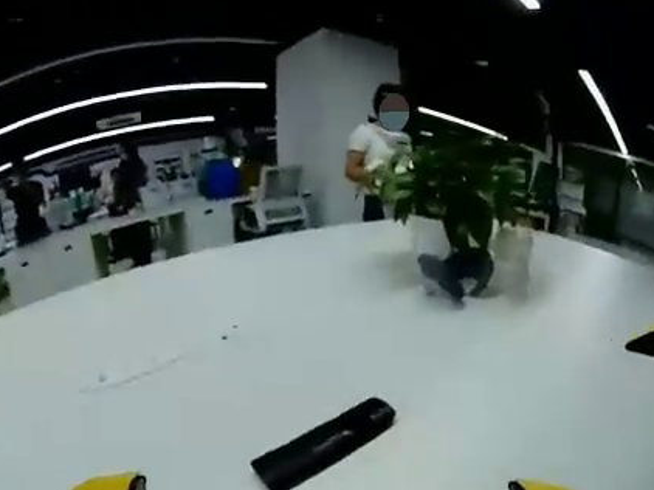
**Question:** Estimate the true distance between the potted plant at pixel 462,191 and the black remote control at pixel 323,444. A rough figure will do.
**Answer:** 528 mm.

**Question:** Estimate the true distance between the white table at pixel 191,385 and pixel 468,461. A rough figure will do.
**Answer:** 328 mm.

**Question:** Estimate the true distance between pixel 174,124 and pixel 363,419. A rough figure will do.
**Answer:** 4951 mm.

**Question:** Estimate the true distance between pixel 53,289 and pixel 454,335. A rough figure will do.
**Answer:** 2430 mm.

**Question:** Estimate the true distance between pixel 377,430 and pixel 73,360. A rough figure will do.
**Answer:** 483 mm.

